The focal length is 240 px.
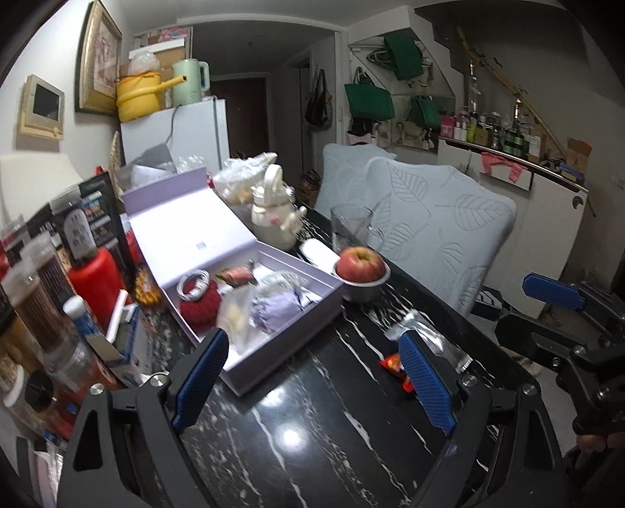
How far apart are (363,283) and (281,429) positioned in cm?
23.6

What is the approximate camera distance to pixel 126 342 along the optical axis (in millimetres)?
233

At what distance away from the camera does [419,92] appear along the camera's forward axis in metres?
1.900

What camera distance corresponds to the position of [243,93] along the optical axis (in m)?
2.947

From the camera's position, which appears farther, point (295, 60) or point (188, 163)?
point (295, 60)

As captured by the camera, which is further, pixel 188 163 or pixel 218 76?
pixel 218 76

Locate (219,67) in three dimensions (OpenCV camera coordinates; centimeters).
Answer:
(-127.0, -272.9, 229.9)

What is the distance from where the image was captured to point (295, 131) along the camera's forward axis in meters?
2.971

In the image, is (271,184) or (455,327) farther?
(271,184)

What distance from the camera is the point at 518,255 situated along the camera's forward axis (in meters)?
1.110

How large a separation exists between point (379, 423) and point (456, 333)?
20.1cm

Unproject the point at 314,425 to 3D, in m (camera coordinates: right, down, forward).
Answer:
(0.003, 0.183, 0.229)

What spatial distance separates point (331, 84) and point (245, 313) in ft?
7.293

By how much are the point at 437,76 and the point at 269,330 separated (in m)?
2.955

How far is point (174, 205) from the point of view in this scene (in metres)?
0.470

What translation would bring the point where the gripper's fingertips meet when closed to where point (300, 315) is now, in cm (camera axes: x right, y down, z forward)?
(-1.4, 3.1, 17.5)

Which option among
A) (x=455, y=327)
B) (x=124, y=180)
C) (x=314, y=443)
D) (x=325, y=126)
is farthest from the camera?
(x=325, y=126)

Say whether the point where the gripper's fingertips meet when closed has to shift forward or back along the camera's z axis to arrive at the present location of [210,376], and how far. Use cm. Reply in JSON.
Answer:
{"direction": "back", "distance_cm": 4.4}

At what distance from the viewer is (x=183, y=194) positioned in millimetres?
500

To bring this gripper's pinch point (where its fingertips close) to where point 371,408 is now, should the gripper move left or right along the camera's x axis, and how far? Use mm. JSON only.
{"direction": "right", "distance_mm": 72}

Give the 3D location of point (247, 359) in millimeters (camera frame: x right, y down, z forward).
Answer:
(-72, 108, 252)

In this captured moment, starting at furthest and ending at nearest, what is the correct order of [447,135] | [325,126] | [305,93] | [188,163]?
[305,93] > [325,126] > [447,135] > [188,163]

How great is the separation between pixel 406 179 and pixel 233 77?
372.1cm

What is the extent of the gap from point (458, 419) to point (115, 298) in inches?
16.70

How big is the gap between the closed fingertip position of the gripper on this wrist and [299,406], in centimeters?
18.0

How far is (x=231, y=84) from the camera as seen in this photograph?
2.795 m

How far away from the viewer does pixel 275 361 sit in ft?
0.974
